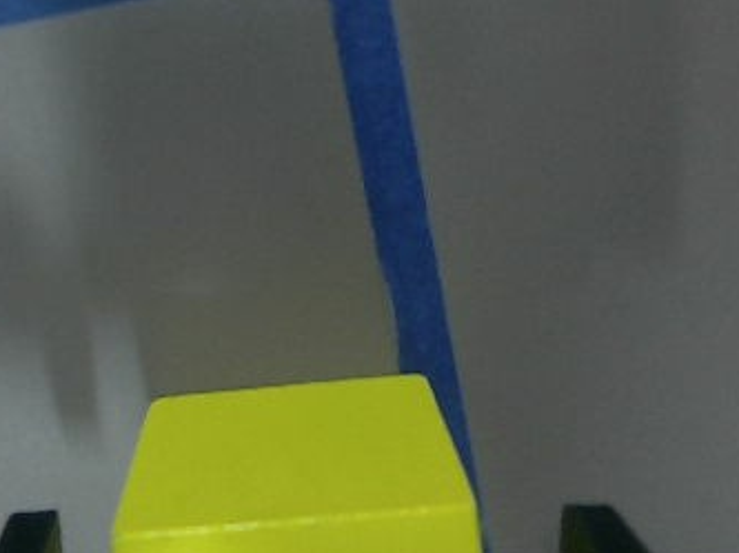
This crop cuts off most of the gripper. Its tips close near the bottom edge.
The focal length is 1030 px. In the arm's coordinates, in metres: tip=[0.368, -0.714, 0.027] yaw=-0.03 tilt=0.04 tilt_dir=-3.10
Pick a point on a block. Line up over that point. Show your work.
Block: pixel (298, 551)
Going straight down, the gripper lands at: (307, 548)
Error right in the picture ≈ -0.001 m
Error up in the picture ≈ 0.011 m
Picture right, in the arm's axes = (cos(yaw), sin(yaw)) = (cos(-0.03), sin(-0.03)) = (1.000, -0.030)
Picture up, in the arm's axes = (-sin(yaw), cos(yaw)) = (0.030, 1.000)
Move = error right * picture right + error up * picture up = -0.001 * (1.000, -0.030) + 0.011 * (0.030, 1.000) = (-0.001, 0.011) m
New position = tip + move = (0.368, -0.714) + (-0.001, 0.011) = (0.367, -0.703) m
Length of the move = sqrt((-0.001)^2 + 0.011^2) = 0.011 m
Already lined up (within 0.02 m)? 0.011 < 0.02, so yes
